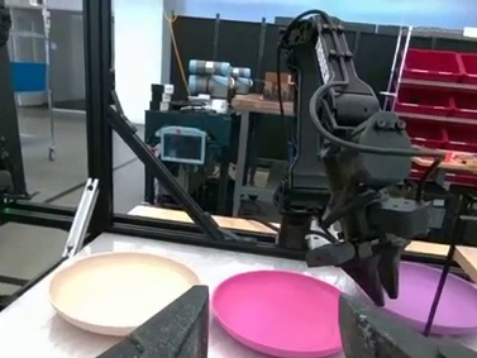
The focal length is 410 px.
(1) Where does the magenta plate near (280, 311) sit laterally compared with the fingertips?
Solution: Roughly 5.7 centimeters right for the magenta plate near (280, 311).
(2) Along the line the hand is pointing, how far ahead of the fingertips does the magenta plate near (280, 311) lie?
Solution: 37.4 centimeters from the fingertips.
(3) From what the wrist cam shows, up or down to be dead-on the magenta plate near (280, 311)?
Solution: Go down to aim at the magenta plate near (280, 311).
